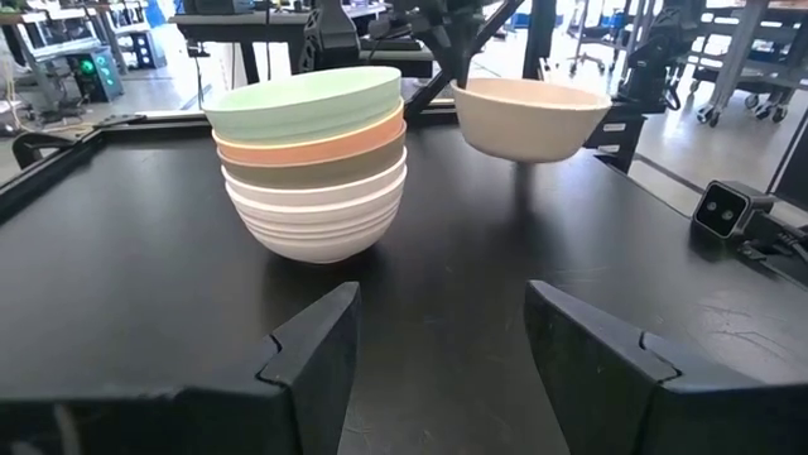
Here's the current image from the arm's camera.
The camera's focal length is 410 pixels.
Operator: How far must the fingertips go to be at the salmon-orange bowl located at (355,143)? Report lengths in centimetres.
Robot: About 20.3 cm.
